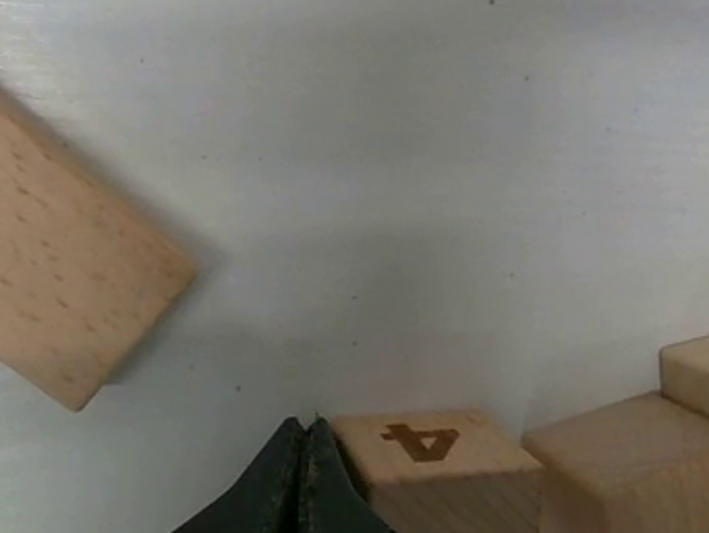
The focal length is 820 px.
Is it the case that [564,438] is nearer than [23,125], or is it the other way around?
[23,125]

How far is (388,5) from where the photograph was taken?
0.143m

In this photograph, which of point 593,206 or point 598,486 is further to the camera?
point 593,206

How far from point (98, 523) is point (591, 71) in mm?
122

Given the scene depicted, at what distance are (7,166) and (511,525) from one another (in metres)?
0.095

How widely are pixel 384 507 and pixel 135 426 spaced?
0.048m

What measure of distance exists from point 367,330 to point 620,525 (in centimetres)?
5.5

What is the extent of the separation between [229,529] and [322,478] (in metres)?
0.022

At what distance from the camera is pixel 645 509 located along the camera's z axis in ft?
0.445

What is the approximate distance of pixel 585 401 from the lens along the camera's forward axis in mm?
163

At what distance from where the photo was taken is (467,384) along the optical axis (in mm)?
156

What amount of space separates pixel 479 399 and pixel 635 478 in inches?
1.31

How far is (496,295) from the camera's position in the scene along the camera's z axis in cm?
15.5

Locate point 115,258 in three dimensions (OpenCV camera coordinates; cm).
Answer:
(-3.6, -0.1, 12.3)

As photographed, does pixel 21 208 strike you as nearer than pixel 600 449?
Yes

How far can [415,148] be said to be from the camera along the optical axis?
147mm

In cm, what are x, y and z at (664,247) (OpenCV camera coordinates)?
(6.1, -0.3, 16.3)

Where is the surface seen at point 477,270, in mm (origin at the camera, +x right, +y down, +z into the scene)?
(23, 1, 154)

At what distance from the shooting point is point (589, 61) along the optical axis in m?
0.153

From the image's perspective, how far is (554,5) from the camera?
0.492 feet

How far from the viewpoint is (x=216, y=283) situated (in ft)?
0.465
